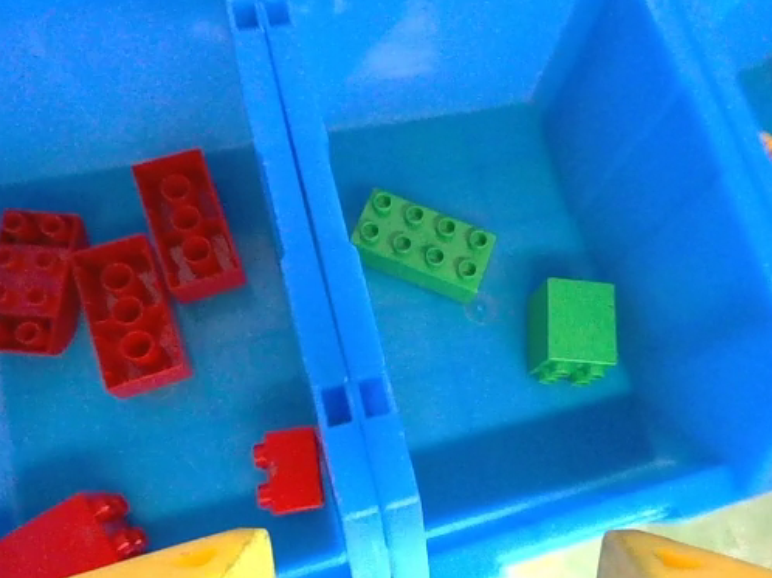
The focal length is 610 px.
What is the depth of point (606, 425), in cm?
29.3
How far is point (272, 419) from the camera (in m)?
0.272
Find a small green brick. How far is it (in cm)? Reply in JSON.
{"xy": [405, 239], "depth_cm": 28.1}
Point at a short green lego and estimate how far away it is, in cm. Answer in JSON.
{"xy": [571, 312], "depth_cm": 27.2}
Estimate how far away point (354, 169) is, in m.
0.309
